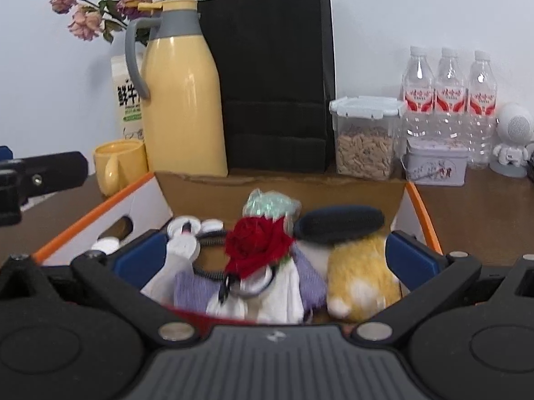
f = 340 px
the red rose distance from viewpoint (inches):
10
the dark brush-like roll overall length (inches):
3
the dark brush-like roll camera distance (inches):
10
